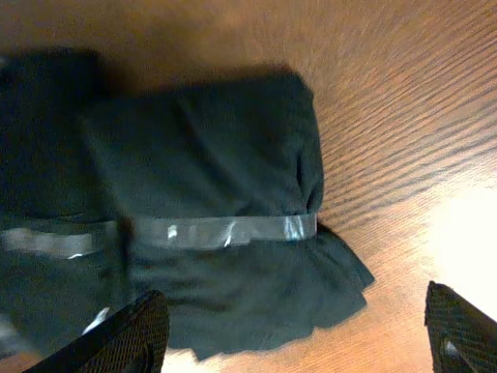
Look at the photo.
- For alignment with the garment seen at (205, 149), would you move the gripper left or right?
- left
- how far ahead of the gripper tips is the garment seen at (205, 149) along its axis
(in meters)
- roughly 0.086 m
